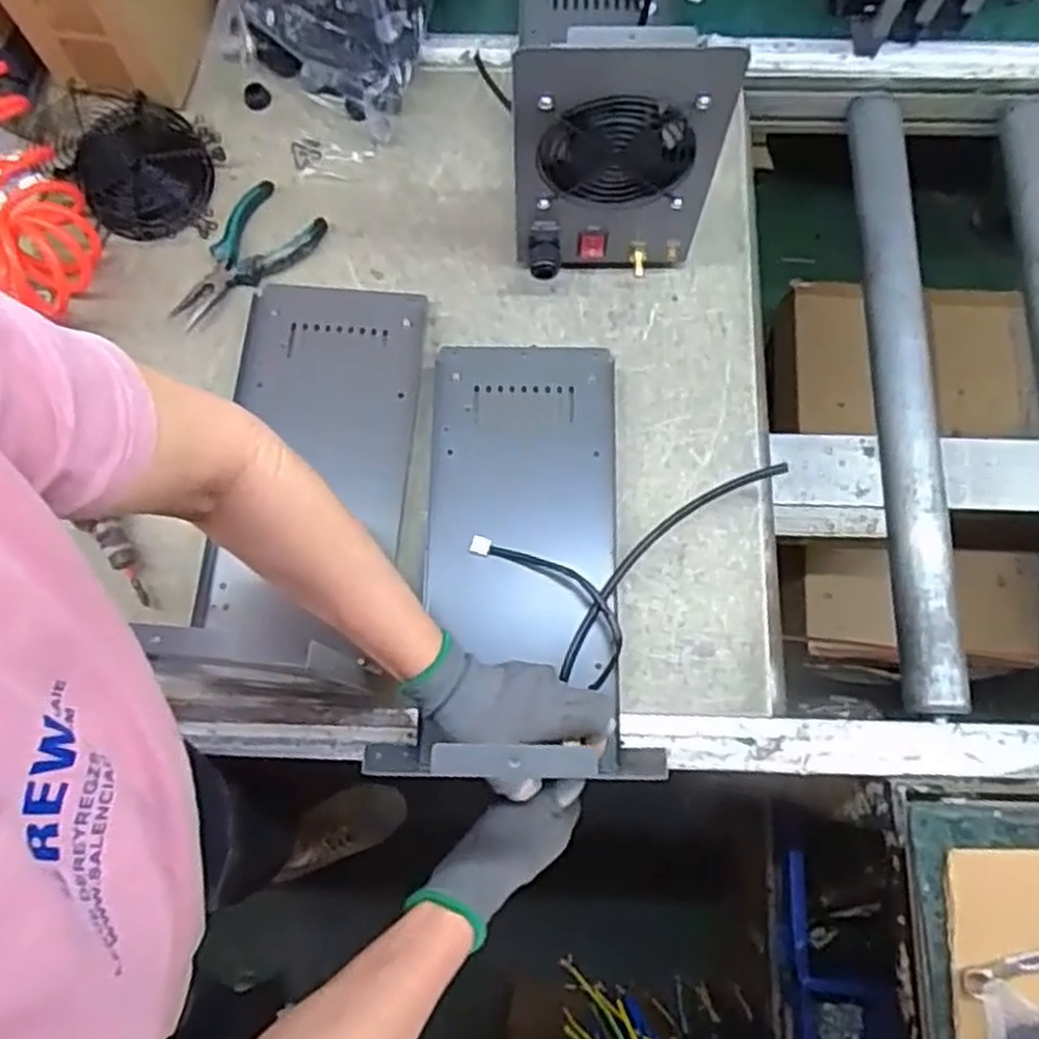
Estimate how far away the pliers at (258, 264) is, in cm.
73.7
